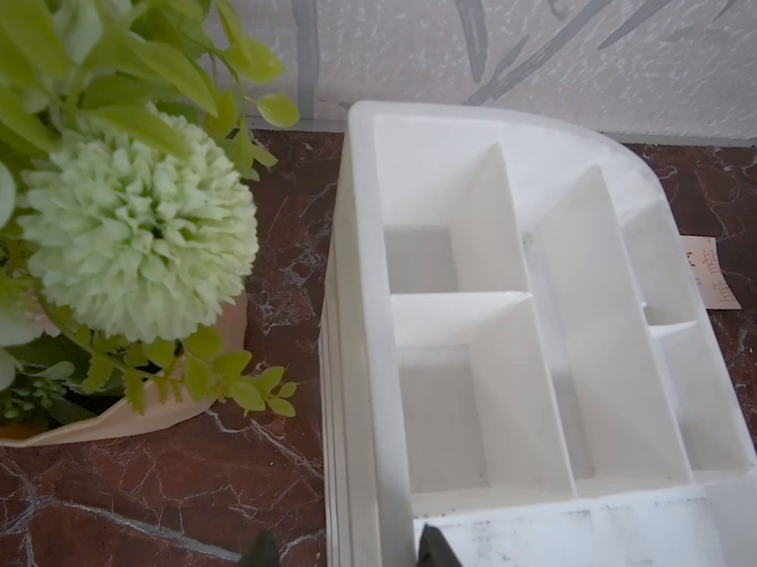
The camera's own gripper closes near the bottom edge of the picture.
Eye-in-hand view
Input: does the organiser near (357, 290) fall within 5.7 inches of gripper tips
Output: Yes.
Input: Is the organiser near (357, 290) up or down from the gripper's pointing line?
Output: Up.
